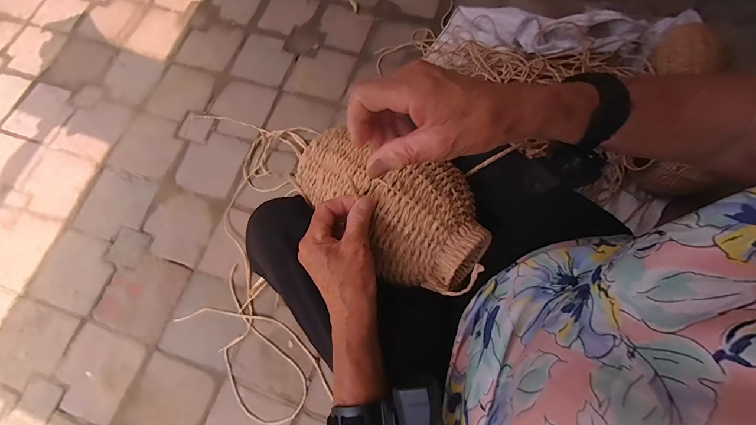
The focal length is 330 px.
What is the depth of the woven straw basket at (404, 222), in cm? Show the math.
Edges: (294, 180), (489, 244)
True span ≈ 25.1 cm
Span in pixels = √((489 − 294)² + (244 − 180)²) = 205 px
Distance = focal length × true span ÷ span in pixels = 330 × 25.1 ÷ 205 = 40.4 cm
